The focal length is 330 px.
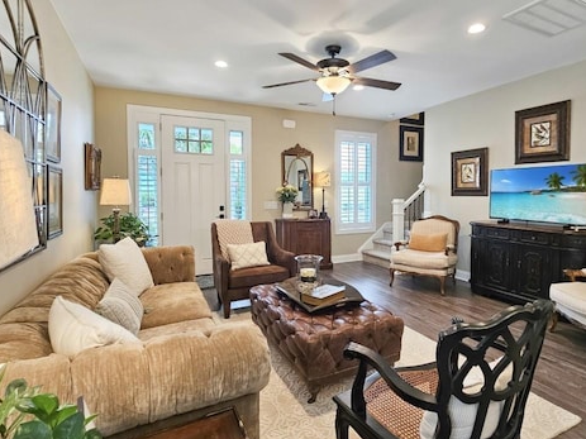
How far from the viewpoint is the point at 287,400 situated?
2268 mm

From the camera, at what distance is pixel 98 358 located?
3.65ft

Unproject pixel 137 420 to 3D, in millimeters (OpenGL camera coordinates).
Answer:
(-466, -609, -1095)

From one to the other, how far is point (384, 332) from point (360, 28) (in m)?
2.46

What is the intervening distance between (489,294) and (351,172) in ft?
10.6

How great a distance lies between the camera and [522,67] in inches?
139

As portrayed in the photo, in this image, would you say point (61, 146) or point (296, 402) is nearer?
point (296, 402)

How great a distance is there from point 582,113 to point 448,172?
1.90 metres

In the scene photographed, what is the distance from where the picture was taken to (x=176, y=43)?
127 inches

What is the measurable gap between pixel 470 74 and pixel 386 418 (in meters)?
3.90

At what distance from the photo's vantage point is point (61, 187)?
2787 mm

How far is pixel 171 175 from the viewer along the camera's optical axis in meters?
5.14

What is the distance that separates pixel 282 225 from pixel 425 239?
2237mm

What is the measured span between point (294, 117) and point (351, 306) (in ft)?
13.4

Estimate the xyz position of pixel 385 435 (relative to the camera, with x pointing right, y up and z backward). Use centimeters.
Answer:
(36, -82, -130)

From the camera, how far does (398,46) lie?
10.1 ft

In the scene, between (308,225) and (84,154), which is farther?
(308,225)

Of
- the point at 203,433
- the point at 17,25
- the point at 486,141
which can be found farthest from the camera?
the point at 486,141

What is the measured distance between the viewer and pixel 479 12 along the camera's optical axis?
7.96ft

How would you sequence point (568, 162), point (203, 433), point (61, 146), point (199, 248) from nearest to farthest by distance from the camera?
1. point (203, 433)
2. point (61, 146)
3. point (568, 162)
4. point (199, 248)

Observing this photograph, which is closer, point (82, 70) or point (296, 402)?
point (296, 402)

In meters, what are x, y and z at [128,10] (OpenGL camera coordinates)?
(-1.29, 1.67, -2.68)

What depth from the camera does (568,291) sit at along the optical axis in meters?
2.72
